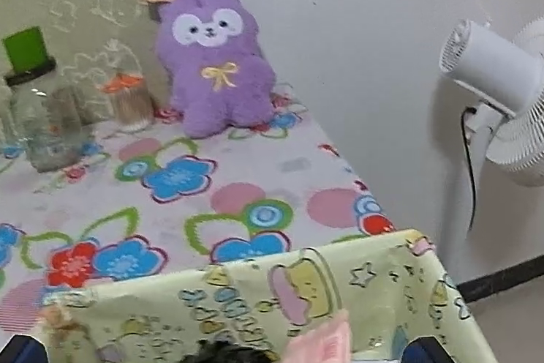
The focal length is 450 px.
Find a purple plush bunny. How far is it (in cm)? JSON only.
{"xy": [208, 39], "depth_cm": 54.0}
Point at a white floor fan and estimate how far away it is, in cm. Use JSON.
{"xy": [541, 88], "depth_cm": 51.9}
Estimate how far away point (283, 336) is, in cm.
23.4
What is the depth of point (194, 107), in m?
0.55
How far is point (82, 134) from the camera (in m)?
0.58
